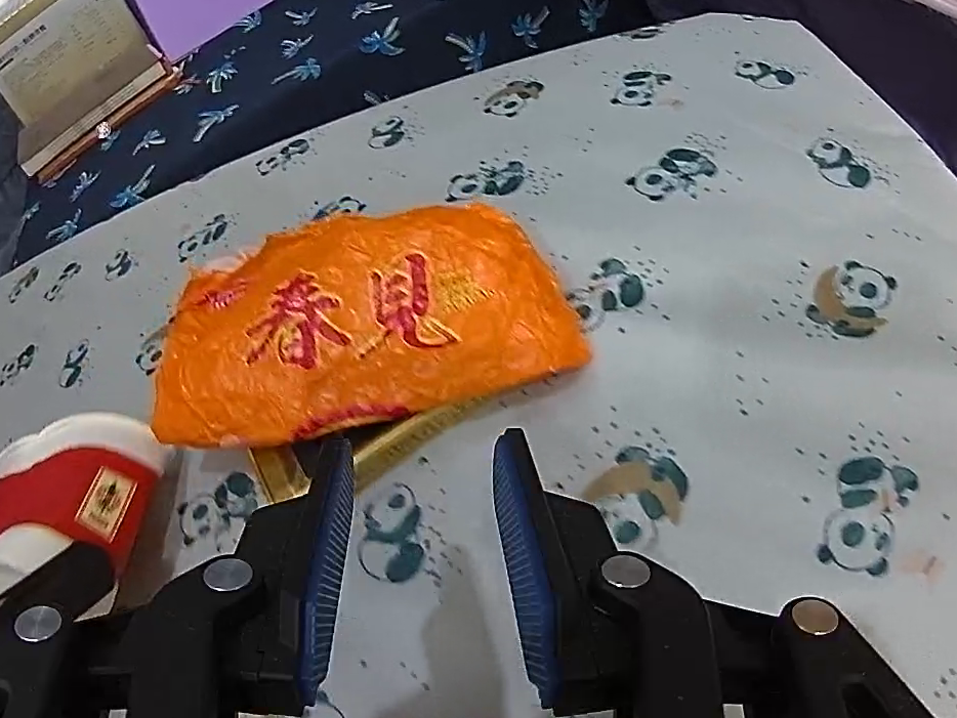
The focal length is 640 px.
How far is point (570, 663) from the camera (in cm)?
6.6
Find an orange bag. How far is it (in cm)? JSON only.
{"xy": [366, 327], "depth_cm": 19.5}
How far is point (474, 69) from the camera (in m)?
0.611
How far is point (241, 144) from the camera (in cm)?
52.8
